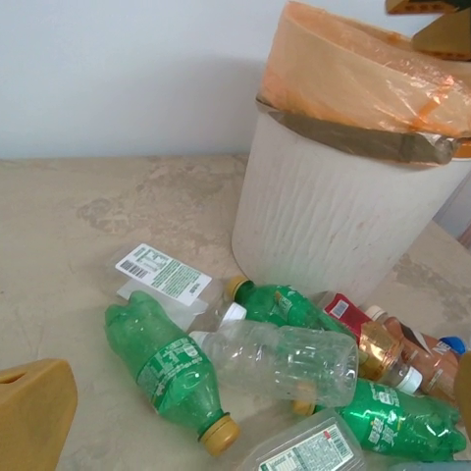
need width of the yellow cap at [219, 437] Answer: 2.9 cm
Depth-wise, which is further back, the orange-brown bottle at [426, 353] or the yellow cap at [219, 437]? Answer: The orange-brown bottle
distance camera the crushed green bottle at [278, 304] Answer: 40.7 cm
